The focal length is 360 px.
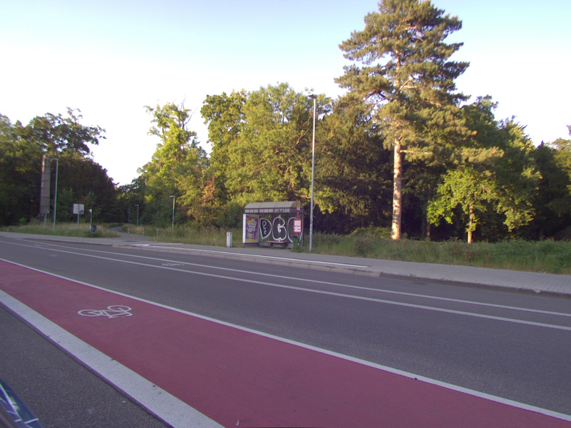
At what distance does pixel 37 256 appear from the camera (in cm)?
1579

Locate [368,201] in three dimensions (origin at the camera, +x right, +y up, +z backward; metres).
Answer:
(10.45, 1.48, -44.73)

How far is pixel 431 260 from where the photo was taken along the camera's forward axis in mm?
15642

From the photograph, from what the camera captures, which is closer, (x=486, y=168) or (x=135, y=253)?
(x=135, y=253)

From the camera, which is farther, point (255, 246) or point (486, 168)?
point (486, 168)

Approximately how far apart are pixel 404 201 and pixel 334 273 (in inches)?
1513

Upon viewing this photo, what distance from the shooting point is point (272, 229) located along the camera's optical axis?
23.8 meters

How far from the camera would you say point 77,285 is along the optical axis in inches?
339

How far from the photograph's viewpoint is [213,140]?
50.4 meters

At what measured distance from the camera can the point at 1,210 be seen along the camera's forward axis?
58866 mm

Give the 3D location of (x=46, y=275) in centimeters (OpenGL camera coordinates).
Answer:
(-671, -169, -1001)

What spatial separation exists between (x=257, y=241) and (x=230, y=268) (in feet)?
36.3

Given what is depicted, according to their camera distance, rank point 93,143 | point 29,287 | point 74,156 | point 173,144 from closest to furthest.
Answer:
point 29,287, point 173,144, point 74,156, point 93,143

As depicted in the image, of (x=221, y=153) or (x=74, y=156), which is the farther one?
(x=74, y=156)

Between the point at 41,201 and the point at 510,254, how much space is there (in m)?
63.6

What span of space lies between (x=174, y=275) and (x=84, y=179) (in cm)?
5809

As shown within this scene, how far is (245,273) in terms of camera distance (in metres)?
11.9

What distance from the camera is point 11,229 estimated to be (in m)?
49.2

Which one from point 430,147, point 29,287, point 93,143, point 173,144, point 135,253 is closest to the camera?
point 29,287

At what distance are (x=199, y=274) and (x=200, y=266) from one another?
2494 mm

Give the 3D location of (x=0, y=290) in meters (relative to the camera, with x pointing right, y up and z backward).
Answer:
(-6.04, -1.58, -7.55)

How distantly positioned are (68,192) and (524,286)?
61.3m

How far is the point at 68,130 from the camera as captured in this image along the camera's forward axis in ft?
207
